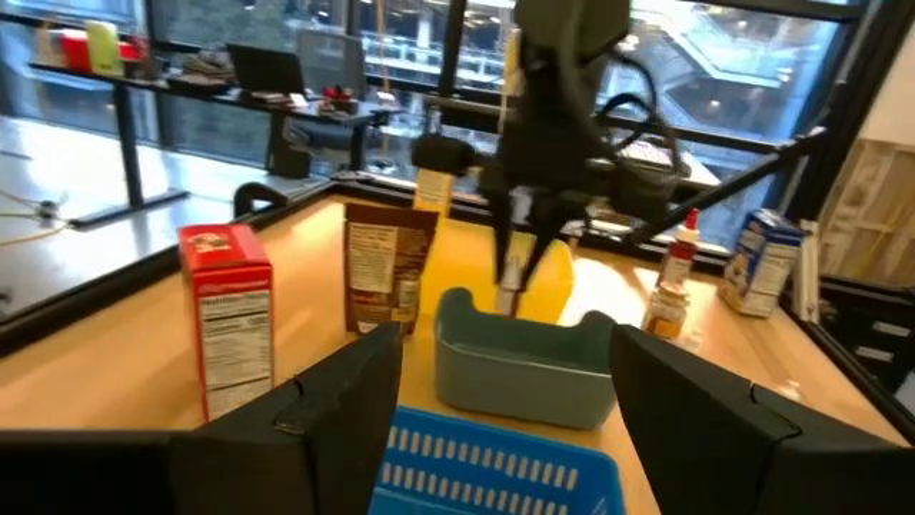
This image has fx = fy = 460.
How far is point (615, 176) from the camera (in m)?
0.316
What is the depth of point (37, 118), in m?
3.517
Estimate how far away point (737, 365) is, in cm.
48.2
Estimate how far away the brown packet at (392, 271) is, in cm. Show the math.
Real span ~ 6.6 cm
Endpoints: (344, 267), (421, 275)
Apparent span = sqrt((421 - 344)**2 + (275 - 267)**2) = 77 px
Distance = focal length * real span / apparent span = 460 * 6.6 / 77 = 39.4 cm
